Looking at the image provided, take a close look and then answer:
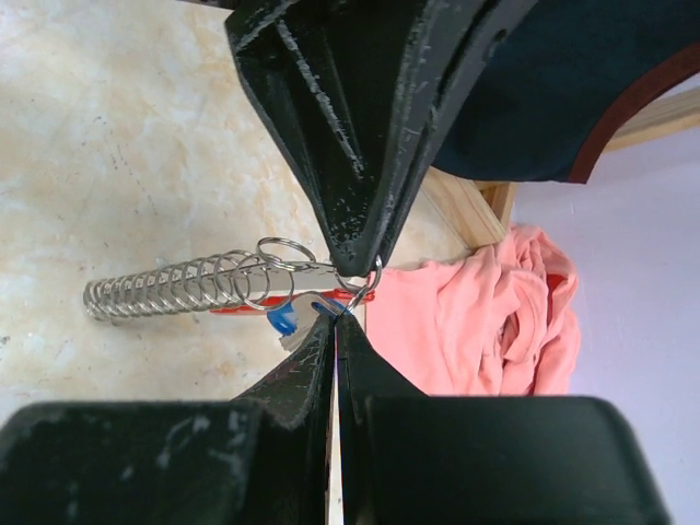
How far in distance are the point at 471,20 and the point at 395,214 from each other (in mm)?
57

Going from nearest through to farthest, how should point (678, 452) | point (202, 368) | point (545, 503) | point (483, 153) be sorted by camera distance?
point (545, 503), point (202, 368), point (483, 153), point (678, 452)

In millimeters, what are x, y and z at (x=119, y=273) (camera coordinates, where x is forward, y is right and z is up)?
(257, -139, -5)

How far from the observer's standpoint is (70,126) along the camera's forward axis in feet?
0.824

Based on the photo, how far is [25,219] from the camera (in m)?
0.229

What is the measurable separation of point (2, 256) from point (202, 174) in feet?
0.427

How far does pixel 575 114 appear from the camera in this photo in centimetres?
33.5

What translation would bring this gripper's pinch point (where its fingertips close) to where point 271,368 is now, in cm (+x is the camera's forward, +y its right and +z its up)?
(17.3, -5.5, -5.6)

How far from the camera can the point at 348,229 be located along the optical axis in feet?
0.451

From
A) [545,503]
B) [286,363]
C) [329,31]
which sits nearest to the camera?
[545,503]

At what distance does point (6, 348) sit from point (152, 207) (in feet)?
0.367

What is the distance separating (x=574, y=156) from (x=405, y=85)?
31.0cm

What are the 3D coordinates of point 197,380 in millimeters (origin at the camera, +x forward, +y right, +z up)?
(280, -100, -75)

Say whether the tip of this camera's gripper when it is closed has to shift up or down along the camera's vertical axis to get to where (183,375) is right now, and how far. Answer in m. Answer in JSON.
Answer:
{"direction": "down", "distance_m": 0.050}

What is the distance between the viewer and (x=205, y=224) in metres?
0.302

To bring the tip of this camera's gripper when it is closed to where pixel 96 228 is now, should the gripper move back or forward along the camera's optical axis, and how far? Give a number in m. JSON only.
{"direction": "forward", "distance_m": 0.104}

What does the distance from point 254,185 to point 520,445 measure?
12.86 inches

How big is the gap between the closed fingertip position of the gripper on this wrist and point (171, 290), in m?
0.084

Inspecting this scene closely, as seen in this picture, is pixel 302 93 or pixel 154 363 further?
pixel 154 363

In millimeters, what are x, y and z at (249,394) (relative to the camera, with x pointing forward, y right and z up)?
(81, -19, -24)

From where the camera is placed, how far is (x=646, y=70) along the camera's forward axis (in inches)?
11.83

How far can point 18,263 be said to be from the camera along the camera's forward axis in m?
0.223

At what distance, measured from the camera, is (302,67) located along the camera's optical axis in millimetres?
116

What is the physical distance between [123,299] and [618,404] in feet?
1.973

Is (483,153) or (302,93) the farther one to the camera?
(483,153)

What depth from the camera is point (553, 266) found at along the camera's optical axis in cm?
59.3

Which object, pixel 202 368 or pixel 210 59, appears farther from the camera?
pixel 210 59
